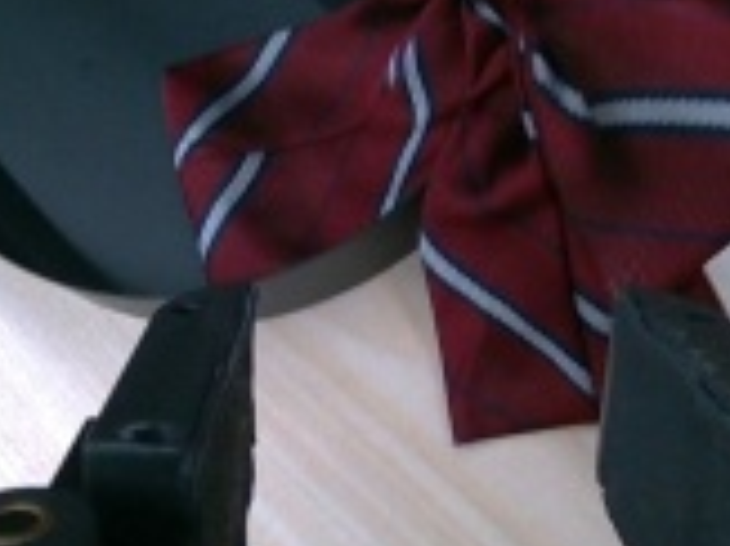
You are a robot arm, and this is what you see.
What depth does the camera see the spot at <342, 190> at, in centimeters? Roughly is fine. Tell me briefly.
The depth of the spot at <342, 190> is 21 cm.
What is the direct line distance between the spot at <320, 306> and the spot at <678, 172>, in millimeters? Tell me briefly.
The straight-line distance between the spot at <320, 306> and the spot at <678, 172> is 96 mm.
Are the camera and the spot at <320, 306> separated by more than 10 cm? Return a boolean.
true
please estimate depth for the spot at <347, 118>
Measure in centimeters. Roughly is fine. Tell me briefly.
The camera sees the spot at <347, 118> at a depth of 22 cm.
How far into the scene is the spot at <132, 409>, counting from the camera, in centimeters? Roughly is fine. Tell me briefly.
The spot at <132, 409> appears at a camera distance of 8 cm.
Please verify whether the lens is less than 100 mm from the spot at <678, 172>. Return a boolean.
false
